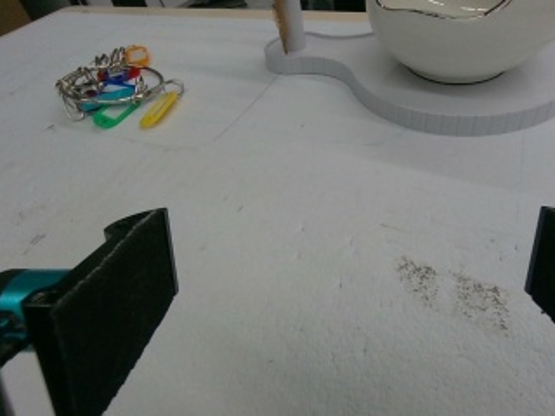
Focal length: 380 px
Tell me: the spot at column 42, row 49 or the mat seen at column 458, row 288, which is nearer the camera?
the mat seen at column 458, row 288

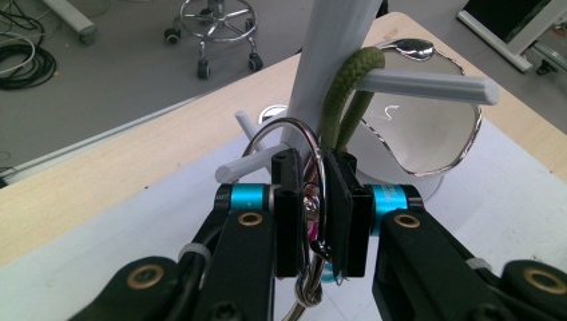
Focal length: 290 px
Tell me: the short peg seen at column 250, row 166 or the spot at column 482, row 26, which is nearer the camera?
the short peg seen at column 250, row 166

